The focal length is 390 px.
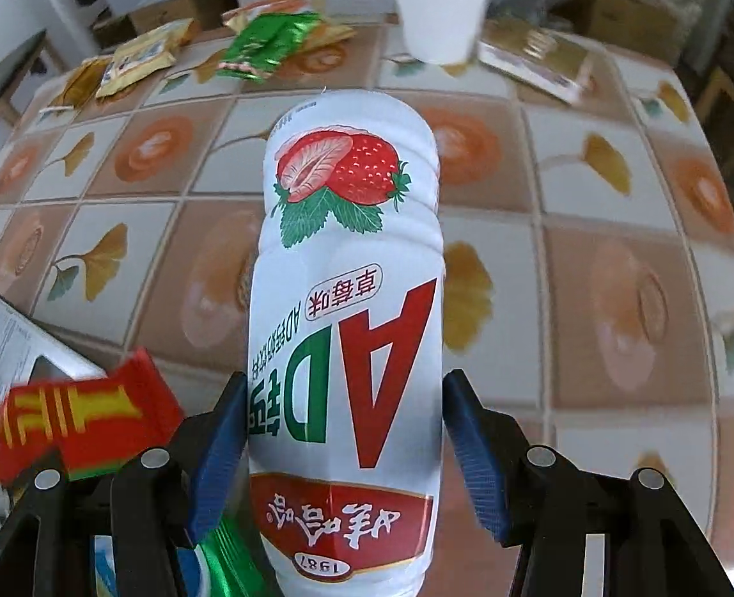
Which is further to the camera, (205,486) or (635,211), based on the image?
(635,211)

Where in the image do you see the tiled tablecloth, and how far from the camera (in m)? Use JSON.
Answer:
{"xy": [598, 248], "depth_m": 0.181}

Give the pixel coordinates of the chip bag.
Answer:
(73, 421)

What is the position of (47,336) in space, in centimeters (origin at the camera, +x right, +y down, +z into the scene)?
(-18.9, 2.5, 17.5)

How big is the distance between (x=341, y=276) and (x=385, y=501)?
0.06 meters

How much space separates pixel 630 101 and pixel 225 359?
1.080 ft

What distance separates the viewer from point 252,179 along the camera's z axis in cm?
21.7

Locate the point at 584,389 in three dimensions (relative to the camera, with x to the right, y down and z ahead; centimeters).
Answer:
(9.8, 4.2, 15.5)

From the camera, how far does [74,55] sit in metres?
0.82

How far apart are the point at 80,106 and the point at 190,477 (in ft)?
1.36

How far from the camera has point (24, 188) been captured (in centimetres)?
25.2

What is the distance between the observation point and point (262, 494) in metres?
0.10

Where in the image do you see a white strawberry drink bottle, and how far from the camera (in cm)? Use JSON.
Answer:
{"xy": [348, 248], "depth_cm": 10.6}

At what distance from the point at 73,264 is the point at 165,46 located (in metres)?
0.22

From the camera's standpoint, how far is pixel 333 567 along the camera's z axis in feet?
0.29

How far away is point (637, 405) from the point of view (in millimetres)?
147

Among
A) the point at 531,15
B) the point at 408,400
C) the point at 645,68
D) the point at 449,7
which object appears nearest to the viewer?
the point at 408,400

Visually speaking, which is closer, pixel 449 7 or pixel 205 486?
pixel 205 486

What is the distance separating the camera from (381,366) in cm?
9.9

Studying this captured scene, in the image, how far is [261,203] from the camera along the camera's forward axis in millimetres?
209
